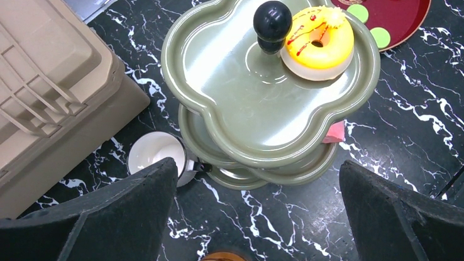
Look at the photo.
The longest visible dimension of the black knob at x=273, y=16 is 1.7in.
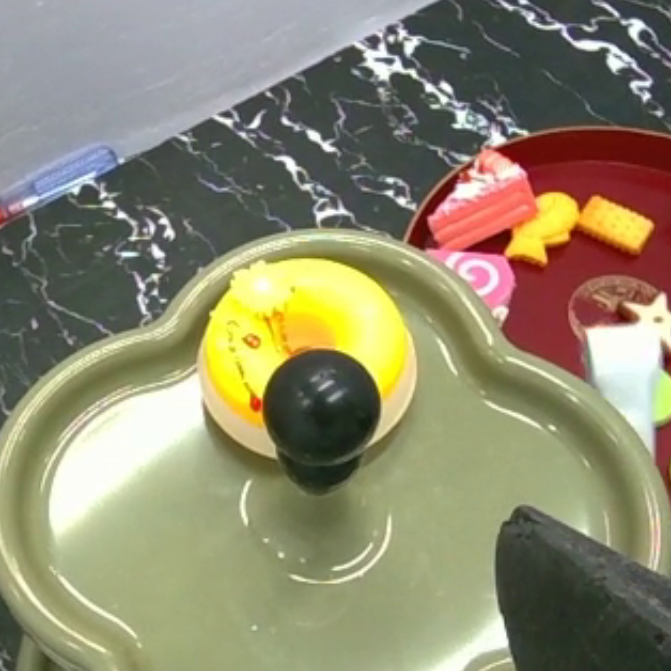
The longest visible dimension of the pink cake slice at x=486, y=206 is 2.8in.
